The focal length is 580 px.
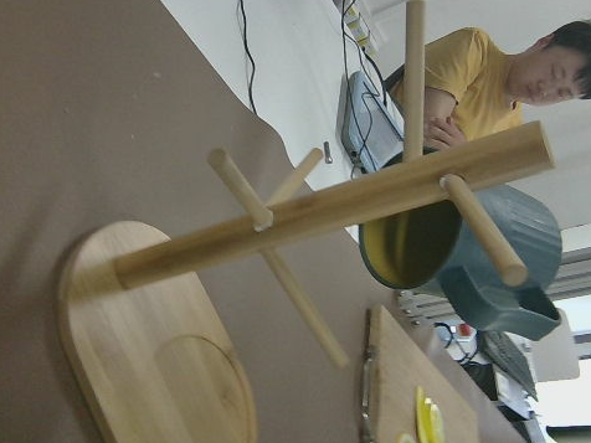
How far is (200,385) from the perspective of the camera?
405 millimetres

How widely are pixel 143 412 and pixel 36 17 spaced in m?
0.264

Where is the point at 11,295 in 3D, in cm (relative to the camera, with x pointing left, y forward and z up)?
(15.3, 31.2, -4.0)

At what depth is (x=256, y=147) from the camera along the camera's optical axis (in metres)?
0.642

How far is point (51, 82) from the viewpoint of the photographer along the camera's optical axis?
37.8 cm

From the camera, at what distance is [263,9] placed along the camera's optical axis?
2.940ft

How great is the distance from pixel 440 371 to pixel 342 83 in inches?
22.09

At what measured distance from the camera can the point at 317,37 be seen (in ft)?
3.461

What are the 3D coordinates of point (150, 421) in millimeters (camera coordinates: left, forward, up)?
(87, 351, -120)

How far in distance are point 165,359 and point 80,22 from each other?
0.248 metres

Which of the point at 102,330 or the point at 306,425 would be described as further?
the point at 306,425

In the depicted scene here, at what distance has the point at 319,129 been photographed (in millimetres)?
984

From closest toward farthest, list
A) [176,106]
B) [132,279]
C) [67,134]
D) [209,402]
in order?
[132,279] < [67,134] < [209,402] < [176,106]

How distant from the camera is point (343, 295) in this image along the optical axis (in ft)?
2.233

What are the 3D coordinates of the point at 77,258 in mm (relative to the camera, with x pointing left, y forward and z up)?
(126, 335, -21)

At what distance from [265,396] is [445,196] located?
297 millimetres

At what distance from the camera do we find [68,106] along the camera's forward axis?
389 mm

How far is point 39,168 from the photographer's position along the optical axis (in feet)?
1.155

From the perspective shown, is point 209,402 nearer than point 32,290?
No

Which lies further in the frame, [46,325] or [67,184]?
[67,184]

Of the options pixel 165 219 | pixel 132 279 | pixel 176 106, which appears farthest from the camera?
pixel 176 106

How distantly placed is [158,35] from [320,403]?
1.264 feet

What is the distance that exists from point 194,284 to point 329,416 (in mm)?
249
